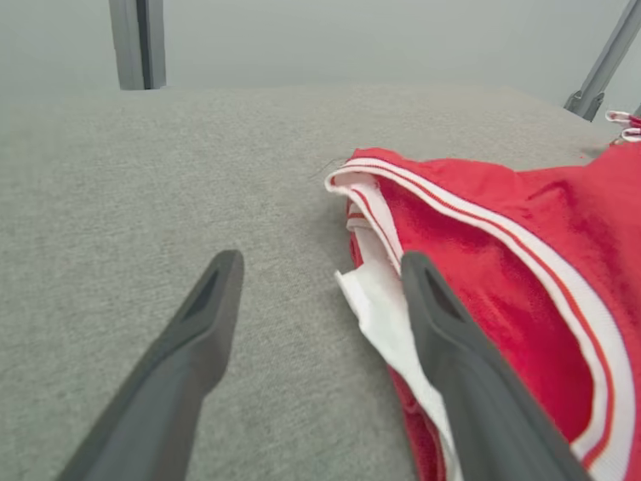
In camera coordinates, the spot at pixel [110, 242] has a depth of 18 centimetres.
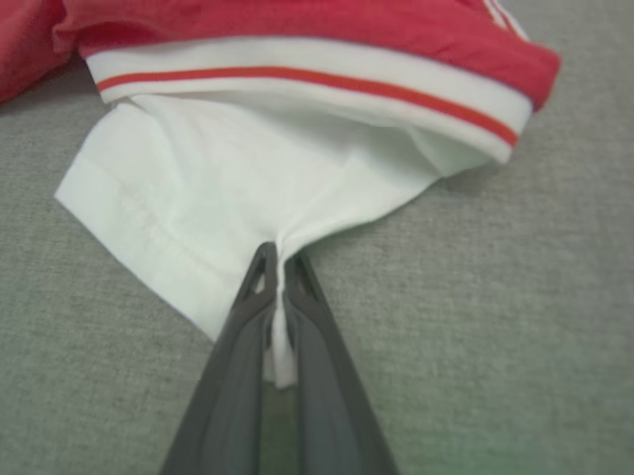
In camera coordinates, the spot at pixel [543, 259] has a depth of 9 centimetres.
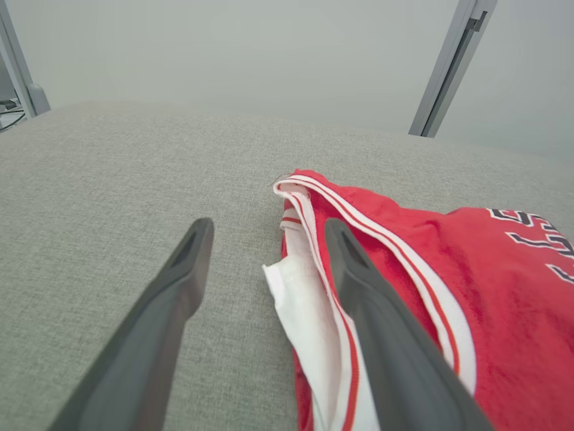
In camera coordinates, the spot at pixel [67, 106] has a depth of 39 centimetres.
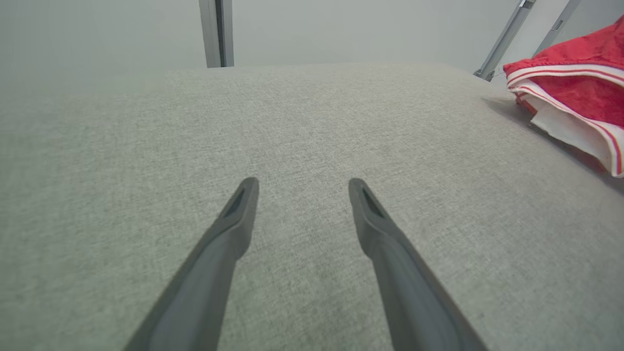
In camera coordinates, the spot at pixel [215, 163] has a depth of 15 centimetres.
